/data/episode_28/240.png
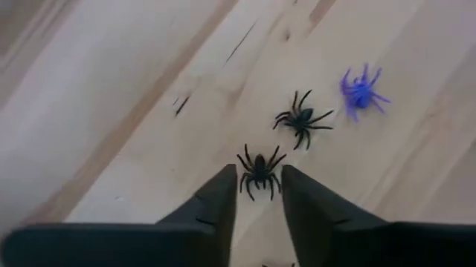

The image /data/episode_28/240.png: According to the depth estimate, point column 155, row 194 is 13.5 centimeters from the camera.
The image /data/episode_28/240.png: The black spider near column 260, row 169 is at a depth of 14.2 centimeters.
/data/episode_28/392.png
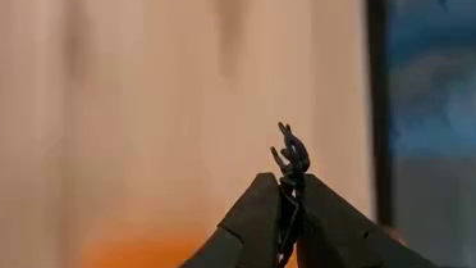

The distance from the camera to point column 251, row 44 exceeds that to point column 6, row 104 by 6.7 centimeters.
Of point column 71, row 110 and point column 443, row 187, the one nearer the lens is point column 71, row 110.
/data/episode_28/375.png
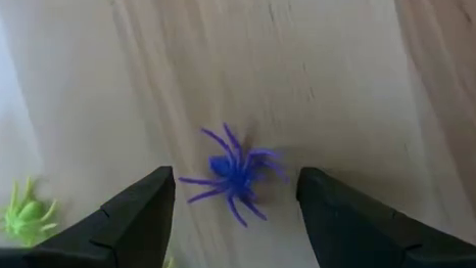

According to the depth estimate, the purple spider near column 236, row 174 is 11.0 centimeters from the camera.
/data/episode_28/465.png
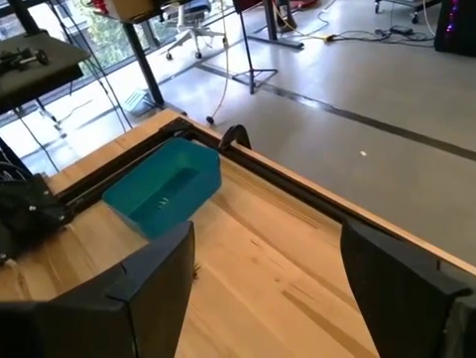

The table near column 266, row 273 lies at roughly 44.9 centimeters from the camera.
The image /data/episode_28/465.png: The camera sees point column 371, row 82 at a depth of 243.3 centimeters.
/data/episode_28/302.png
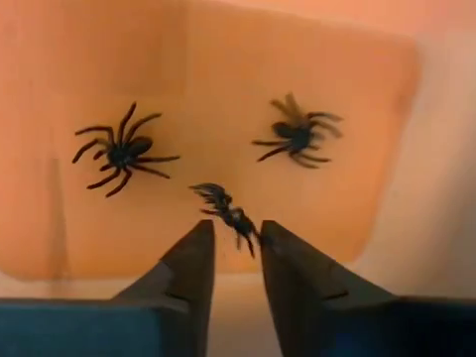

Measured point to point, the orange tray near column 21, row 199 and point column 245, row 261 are 9.7 centimeters apart.
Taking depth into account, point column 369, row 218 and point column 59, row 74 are 15.1 centimeters apart.
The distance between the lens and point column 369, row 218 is 16.7 centimeters.
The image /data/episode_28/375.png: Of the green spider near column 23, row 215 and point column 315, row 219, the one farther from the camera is the green spider near column 23, row 215.
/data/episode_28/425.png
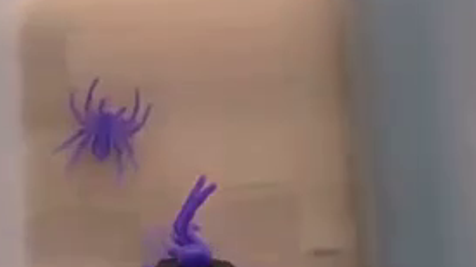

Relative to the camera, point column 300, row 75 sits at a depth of 19.9 centimeters.
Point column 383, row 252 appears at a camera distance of 19.1 centimeters.
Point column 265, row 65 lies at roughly 19.7 centimeters from the camera.
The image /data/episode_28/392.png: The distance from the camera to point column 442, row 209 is 148.6 centimeters.
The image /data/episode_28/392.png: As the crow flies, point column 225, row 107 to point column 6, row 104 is 12.8 centimeters.
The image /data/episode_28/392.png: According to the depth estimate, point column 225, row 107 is 27.8 centimeters from the camera.
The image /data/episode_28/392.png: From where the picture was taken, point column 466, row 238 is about 152.9 centimeters away.
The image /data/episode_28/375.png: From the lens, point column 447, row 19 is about 9.3 centimeters away.
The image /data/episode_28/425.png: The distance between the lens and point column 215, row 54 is 19.5 centimeters.
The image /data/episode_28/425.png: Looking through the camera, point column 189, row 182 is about 18.4 centimeters away.
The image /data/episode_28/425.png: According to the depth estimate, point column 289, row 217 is 18.8 centimeters from the camera.
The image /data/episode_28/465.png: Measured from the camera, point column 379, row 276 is 8.1 centimeters away.
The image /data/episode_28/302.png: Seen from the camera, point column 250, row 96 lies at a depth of 12.5 centimeters.
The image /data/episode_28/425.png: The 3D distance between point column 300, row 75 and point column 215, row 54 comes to 3.0 centimeters.
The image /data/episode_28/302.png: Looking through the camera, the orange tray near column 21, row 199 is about 11.0 centimeters away.
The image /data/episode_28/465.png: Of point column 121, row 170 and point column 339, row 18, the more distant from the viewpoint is point column 339, row 18.
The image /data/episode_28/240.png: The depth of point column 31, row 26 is 11.9 centimeters.
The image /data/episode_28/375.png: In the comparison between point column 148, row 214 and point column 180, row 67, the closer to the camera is point column 148, row 214.
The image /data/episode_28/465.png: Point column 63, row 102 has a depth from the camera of 318.9 centimeters.
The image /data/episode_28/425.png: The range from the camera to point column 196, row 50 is 19.4 centimeters.
